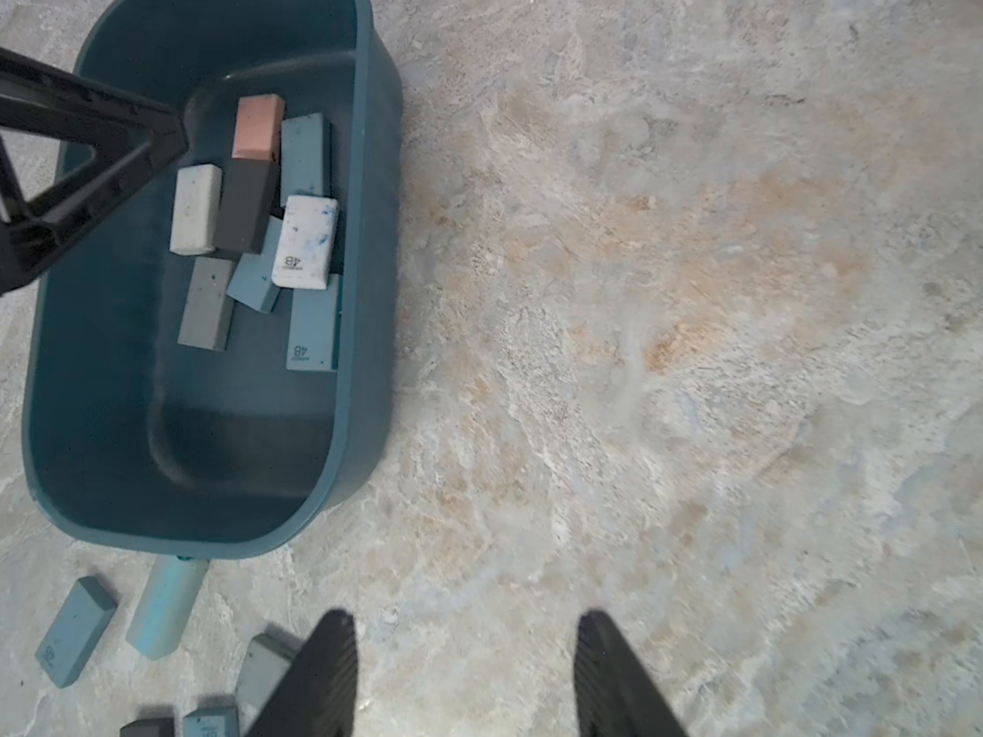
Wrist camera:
quick one: does the box near (210, 509) have to move left or right to line up with the gripper?
Answer: right
Is the gripper positioned right of where the dark grey eraser near (242, 208) is? Reply YES or NO.
Answer: YES
